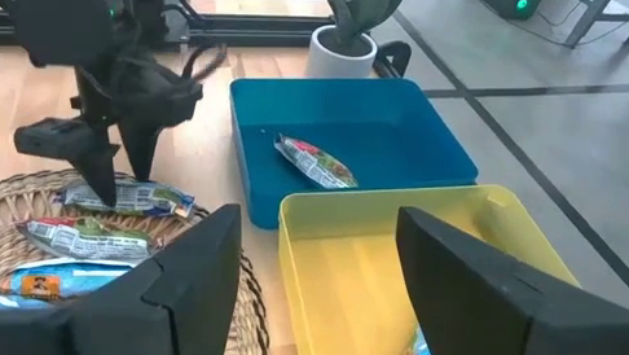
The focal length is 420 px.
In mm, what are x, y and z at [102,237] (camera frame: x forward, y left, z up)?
(371, 197, -56)

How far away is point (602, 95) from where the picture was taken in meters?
2.686

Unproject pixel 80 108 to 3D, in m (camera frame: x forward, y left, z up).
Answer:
(0.347, 0.207, 0.061)

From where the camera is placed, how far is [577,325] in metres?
0.058

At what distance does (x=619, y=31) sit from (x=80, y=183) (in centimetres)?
428.1

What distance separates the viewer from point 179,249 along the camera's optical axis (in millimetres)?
76

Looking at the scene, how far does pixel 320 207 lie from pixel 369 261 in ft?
0.288

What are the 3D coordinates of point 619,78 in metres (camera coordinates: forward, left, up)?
(2.892, -2.009, 0.660)

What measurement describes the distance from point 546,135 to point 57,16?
7.947 ft

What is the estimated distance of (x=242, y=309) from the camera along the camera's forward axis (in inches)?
15.09

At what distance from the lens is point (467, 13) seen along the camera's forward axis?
3220mm

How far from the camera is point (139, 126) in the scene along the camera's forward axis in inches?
15.88

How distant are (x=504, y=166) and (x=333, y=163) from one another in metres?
1.711

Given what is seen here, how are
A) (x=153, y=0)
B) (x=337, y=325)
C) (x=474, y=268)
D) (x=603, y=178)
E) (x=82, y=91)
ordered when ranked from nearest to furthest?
(x=474, y=268)
(x=82, y=91)
(x=337, y=325)
(x=153, y=0)
(x=603, y=178)

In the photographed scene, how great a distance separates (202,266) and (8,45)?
693mm

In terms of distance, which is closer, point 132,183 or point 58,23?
point 58,23

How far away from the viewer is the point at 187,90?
0.362 m

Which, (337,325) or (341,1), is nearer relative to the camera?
(337,325)

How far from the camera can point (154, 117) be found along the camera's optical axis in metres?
0.357

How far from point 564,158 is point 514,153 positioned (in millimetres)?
275

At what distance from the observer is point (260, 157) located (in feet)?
1.705

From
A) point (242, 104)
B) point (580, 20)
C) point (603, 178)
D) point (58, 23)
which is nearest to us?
point (58, 23)

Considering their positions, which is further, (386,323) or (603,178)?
(603,178)
